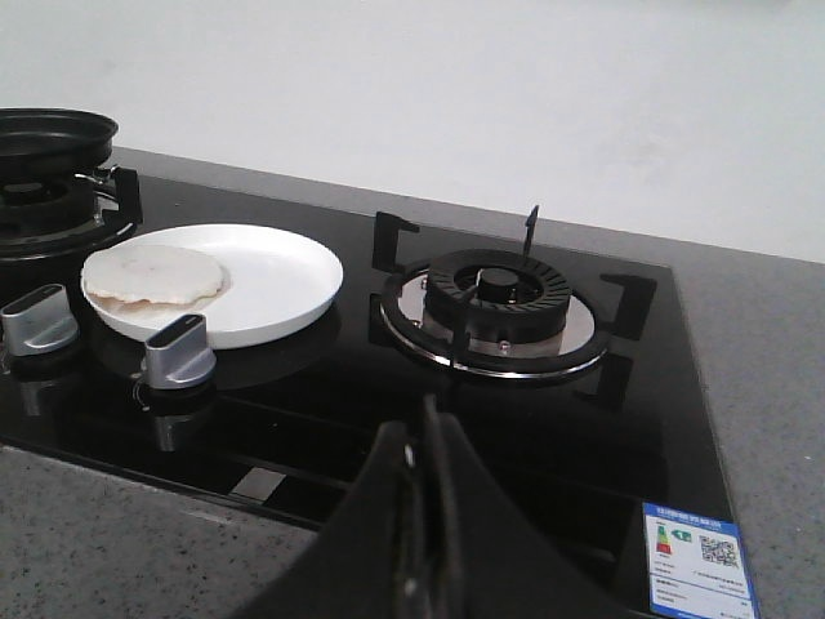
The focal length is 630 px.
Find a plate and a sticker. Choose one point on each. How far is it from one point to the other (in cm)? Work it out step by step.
Plate: pixel (277, 276), depth ≈ 51.7 cm
Sticker: pixel (696, 561), depth ≈ 30.0 cm
Difference across the image ≈ 27.9 cm
Depth difference = 51.7 - 30.0 = 21.7 cm
Straight-line distance = sqrt(difference across the image^2 + depth difference^2) = sqrt(27.9^2 + 21.7^2) = 35.3 cm
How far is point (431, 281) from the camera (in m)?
0.470
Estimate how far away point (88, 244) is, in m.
0.545
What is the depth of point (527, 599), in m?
0.061
